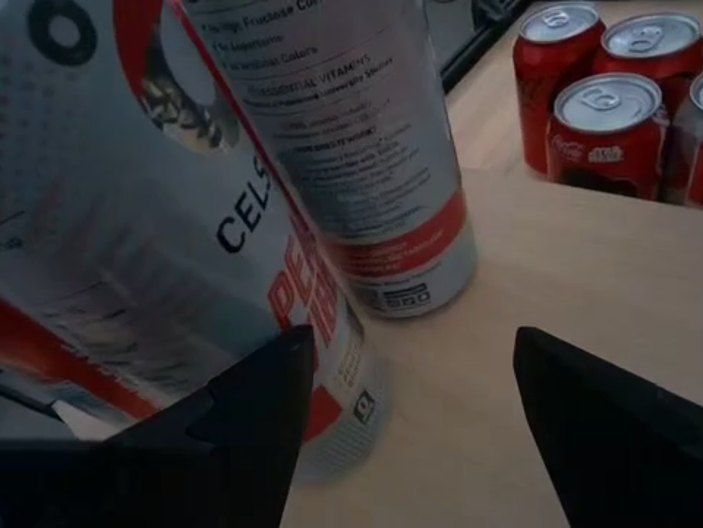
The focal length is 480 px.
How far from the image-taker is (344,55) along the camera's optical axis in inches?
4.19

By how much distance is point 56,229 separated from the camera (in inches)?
2.74

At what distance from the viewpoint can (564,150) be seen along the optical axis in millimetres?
264

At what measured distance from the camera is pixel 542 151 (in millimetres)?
381

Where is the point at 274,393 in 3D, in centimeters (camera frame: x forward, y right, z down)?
(7.6, -1.2, 2.1)

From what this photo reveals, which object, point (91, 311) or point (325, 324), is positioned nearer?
point (91, 311)

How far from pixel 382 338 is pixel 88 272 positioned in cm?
12.3

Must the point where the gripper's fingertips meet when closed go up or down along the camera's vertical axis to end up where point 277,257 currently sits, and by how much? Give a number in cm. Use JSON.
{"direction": "up", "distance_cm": 2.1}

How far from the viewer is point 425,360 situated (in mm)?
171

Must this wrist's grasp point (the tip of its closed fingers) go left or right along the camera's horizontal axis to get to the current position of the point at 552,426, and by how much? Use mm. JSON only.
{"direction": "right", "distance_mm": 22}

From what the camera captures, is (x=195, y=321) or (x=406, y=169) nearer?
(x=195, y=321)

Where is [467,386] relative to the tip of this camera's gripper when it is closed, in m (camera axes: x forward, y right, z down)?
(0.050, 0.024, 0.021)

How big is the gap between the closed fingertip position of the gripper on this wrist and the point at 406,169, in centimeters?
5.2

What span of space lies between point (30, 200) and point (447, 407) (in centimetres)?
13.1

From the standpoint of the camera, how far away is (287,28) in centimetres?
10.2

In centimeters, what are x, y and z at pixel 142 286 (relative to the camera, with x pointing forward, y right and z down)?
(8.1, -3.5, 0.4)

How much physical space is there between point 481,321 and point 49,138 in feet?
0.47

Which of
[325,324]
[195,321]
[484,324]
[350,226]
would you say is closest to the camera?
[195,321]

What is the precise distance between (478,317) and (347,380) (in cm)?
6.6

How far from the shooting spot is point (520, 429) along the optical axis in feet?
0.47

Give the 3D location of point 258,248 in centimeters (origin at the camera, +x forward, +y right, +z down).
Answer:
(9.3, -1.8, -0.3)

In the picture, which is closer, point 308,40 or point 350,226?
point 308,40

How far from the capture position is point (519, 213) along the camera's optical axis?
0.20 metres

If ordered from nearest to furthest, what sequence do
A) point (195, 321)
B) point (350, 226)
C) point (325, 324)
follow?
point (195, 321) → point (325, 324) → point (350, 226)

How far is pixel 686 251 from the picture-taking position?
0.16 metres

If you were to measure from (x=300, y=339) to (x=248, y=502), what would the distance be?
0.114ft

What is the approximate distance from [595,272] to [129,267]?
153 mm
